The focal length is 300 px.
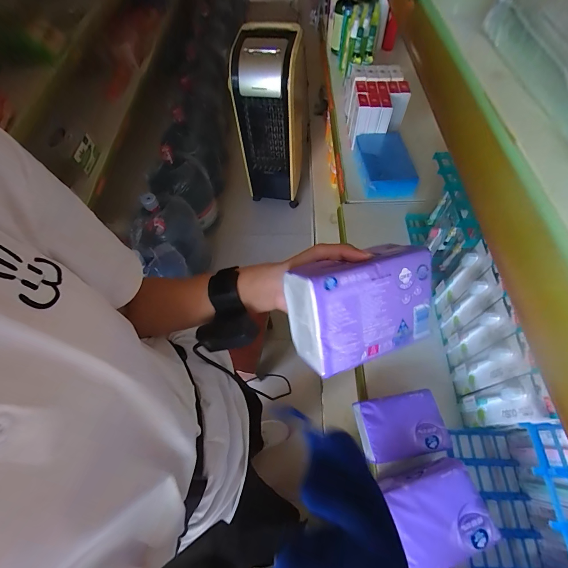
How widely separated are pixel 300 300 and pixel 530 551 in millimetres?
601

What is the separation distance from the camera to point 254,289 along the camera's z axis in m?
0.340

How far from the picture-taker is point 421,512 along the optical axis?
15.34 inches

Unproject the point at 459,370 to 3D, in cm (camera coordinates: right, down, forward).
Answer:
(32.3, 15.9, 54.4)

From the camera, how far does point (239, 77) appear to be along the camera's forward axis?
4.030 feet

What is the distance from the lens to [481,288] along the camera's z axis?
485 mm

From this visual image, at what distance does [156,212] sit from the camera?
3.841 ft

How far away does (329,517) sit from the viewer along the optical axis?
20.8 centimetres

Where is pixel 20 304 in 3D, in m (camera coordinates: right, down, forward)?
(-0.158, 0.012, 0.178)

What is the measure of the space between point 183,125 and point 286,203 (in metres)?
0.672

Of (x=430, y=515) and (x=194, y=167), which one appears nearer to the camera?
(x=430, y=515)

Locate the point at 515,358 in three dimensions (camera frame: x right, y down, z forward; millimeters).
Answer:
(328, 105, 419)

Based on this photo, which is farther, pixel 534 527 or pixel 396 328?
pixel 534 527

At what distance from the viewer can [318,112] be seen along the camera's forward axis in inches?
69.07

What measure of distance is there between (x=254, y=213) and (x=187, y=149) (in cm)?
49.5

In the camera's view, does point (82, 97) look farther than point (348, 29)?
Yes

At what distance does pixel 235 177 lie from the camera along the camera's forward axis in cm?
174.7

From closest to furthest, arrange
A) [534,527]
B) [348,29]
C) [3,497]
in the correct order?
1. [3,497]
2. [534,527]
3. [348,29]

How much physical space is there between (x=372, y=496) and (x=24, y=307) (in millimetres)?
260

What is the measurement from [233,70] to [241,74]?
0.179 feet

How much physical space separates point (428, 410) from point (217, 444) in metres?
0.370

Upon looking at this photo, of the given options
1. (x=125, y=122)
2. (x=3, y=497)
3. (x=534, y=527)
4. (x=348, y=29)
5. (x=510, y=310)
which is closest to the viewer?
(x=3, y=497)

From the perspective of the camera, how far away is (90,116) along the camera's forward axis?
1.273 metres
